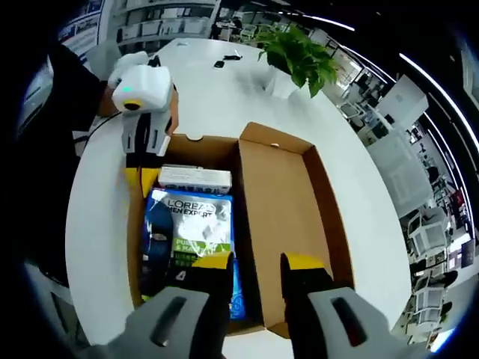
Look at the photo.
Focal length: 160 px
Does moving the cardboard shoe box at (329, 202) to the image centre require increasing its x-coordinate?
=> no
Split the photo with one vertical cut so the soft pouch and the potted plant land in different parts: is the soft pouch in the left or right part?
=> left
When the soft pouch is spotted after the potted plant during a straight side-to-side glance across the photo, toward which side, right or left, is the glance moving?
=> left
